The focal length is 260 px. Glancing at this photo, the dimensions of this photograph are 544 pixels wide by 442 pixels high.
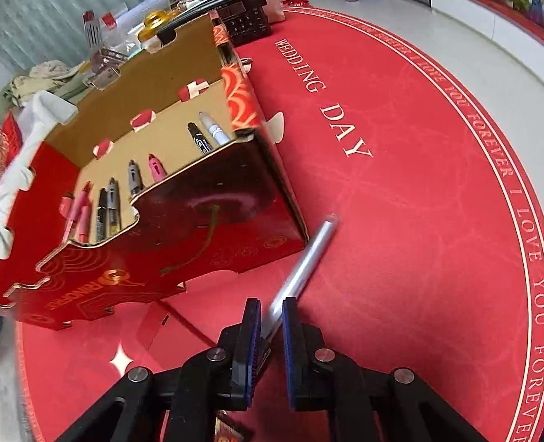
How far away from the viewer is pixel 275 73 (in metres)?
0.244

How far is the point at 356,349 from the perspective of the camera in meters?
0.111

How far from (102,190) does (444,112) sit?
334 millimetres

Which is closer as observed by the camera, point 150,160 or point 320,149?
point 320,149

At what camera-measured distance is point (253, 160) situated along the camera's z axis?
7.8 cm

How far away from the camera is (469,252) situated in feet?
0.366

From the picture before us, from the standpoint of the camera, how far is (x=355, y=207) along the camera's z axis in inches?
5.76

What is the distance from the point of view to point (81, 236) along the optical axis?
0.692 ft

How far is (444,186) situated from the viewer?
134 millimetres

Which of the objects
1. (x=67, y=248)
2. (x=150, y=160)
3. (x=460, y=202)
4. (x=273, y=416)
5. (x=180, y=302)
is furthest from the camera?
(x=150, y=160)

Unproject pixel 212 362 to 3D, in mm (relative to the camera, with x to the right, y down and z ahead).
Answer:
(-20, 45, 72)

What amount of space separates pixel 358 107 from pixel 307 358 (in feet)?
0.606

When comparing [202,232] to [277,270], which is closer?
[202,232]

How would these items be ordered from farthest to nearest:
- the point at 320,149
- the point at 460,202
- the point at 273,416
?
the point at 320,149 > the point at 460,202 > the point at 273,416

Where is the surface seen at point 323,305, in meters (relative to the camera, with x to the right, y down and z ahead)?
(0.027, 0.044, 0.126)

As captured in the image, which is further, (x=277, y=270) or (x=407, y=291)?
(x=277, y=270)

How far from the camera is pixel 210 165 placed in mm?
74

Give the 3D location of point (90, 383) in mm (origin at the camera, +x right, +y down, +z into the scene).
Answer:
(-158, 136, 144)

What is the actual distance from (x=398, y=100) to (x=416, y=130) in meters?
0.038

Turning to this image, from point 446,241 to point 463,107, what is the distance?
131 millimetres

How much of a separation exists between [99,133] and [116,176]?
0.306 feet

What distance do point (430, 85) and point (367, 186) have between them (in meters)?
0.138

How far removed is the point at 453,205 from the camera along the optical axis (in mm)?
127
